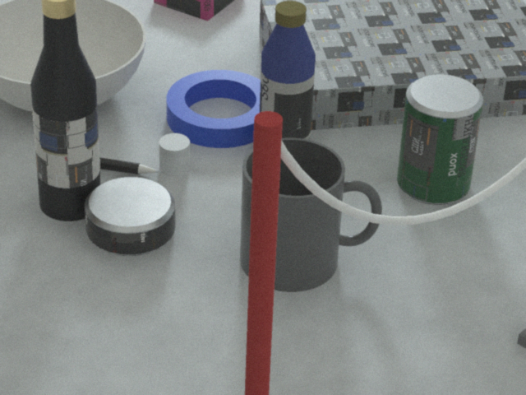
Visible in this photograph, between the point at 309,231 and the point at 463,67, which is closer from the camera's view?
the point at 309,231

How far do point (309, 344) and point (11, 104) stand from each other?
18.81 inches

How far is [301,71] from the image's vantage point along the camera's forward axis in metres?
1.403

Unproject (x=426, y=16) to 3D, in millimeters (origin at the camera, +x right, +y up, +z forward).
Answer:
(184, 204, 1627)

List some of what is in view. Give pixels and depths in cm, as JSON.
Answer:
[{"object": "cylinder", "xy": [174, 155], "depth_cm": 143.7}]

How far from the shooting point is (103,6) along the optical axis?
1.599 meters

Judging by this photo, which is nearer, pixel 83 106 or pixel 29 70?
pixel 83 106

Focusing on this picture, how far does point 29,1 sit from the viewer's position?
159.8 centimetres

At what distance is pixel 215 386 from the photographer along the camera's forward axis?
1217mm

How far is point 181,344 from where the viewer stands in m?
1.256

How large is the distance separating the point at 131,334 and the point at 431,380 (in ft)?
0.865

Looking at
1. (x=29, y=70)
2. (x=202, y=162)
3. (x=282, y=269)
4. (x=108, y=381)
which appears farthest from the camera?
(x=29, y=70)

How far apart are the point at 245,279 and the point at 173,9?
50.1 centimetres

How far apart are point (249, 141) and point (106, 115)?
0.159 meters

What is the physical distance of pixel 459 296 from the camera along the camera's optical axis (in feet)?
4.329

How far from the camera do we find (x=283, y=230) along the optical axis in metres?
1.275

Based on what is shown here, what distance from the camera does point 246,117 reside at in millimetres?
1499

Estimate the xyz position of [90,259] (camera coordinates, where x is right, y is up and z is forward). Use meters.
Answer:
(-0.160, -0.058, 1.344)
